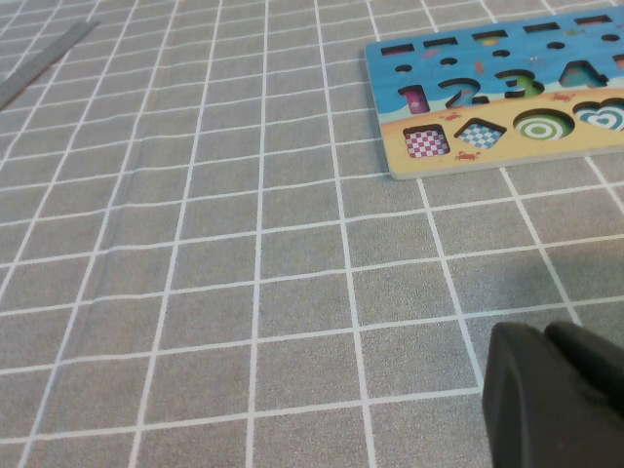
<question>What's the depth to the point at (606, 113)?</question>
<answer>Approximately 35.0 centimetres</answer>
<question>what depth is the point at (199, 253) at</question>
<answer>Approximately 32.2 centimetres</answer>
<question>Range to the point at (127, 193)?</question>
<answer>Approximately 37.4 centimetres</answer>
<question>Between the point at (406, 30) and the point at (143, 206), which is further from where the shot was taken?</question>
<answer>The point at (406, 30)</answer>
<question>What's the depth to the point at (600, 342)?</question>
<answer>Approximately 10.2 centimetres</answer>
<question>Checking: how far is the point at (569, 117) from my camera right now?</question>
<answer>Approximately 35.1 centimetres</answer>
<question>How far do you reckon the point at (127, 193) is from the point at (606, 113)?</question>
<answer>Approximately 29.3 centimetres</answer>
